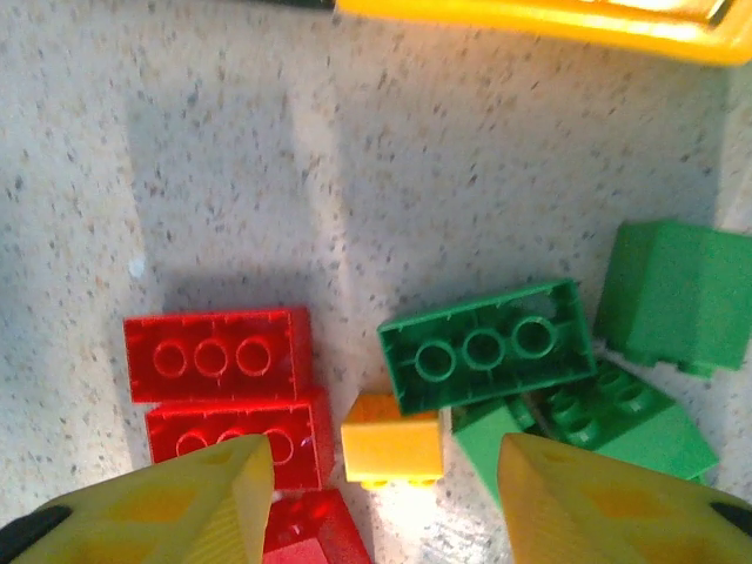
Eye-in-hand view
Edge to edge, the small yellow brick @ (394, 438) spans 0.032 metres.
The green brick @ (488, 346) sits 0.150 metres from the camera.
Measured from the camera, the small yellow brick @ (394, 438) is 0.145 metres away.
